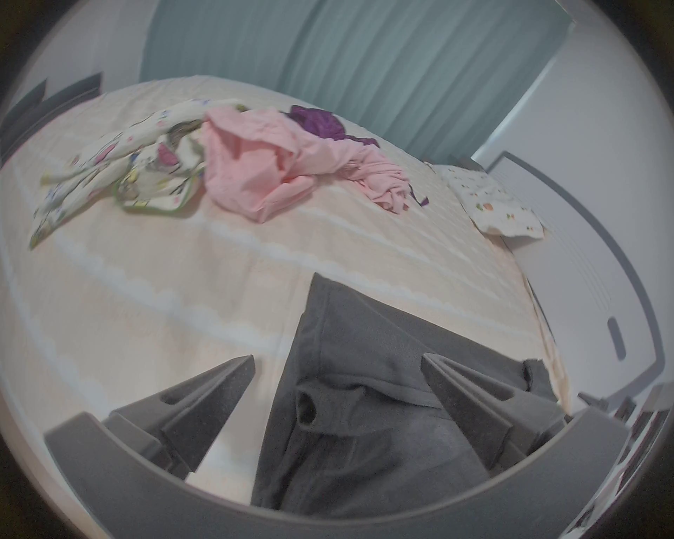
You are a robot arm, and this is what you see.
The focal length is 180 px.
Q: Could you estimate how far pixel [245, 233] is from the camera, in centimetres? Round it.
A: It's about 15 cm away.
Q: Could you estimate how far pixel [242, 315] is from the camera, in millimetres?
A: It's roughly 117 mm from the lens.
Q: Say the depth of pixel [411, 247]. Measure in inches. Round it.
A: That's 11 in.
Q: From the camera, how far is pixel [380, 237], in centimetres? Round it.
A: 24 cm from the camera.
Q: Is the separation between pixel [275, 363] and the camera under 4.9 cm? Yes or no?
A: no
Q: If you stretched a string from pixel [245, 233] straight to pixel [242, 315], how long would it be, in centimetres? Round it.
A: approx 8 cm
